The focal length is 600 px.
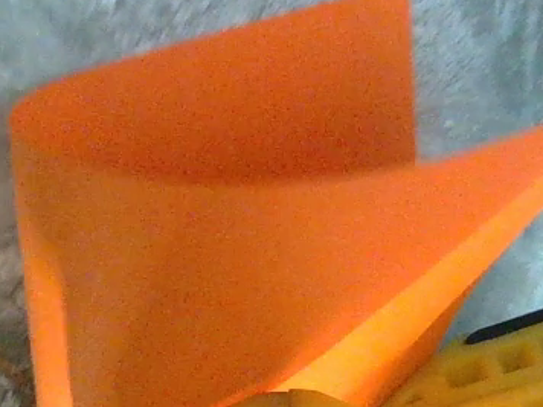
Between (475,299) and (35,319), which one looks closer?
(35,319)

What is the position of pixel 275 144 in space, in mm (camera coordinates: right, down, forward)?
(1, -10, 97)

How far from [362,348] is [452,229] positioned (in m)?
0.030

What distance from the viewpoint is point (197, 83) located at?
85 millimetres

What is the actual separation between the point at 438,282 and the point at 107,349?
72 millimetres

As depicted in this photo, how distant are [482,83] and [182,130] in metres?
0.098

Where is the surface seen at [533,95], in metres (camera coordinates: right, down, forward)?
(0.079, -0.033, 0.179)

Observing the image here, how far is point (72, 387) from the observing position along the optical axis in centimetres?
7.4

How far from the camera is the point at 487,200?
127mm

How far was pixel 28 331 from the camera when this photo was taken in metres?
0.075

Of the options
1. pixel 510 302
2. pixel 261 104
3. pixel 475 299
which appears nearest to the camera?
pixel 261 104

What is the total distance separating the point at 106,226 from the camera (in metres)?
0.071

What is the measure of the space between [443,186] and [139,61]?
0.201 feet

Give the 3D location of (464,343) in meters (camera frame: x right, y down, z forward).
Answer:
(0.050, 0.036, 0.153)

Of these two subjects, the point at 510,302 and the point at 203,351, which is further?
the point at 510,302

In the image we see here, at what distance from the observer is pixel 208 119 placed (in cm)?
8.7

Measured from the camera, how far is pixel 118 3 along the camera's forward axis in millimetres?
75

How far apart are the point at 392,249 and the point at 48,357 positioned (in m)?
0.057

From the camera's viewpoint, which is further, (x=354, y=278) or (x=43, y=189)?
(x=354, y=278)

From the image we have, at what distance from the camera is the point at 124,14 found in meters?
0.076

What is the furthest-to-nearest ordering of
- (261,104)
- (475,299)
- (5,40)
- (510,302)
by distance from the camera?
(510,302) > (475,299) > (261,104) > (5,40)

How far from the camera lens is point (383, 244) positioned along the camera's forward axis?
0.100m
